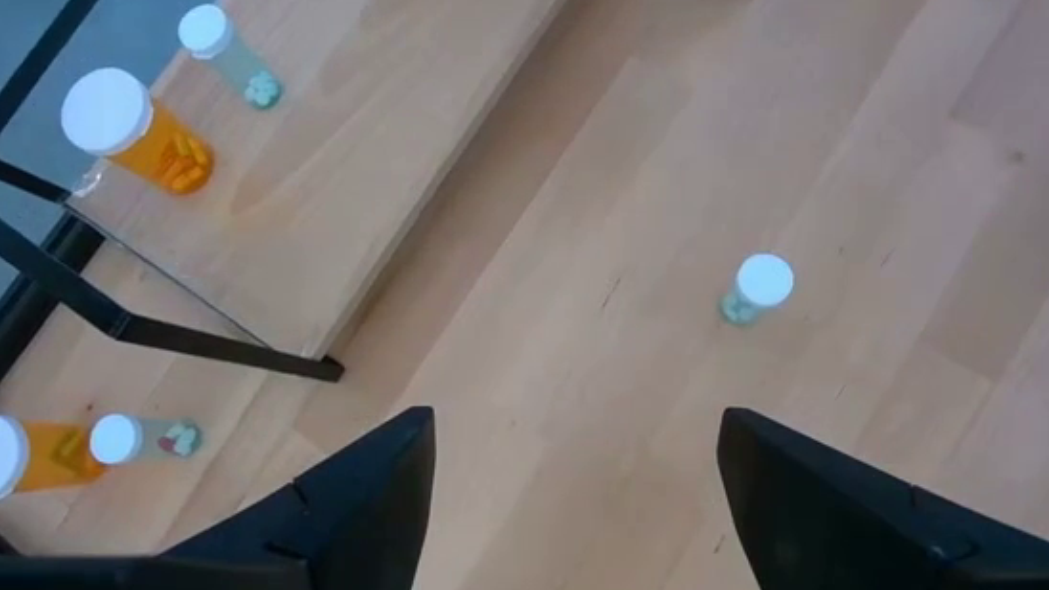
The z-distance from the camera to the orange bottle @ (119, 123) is 12 inches.
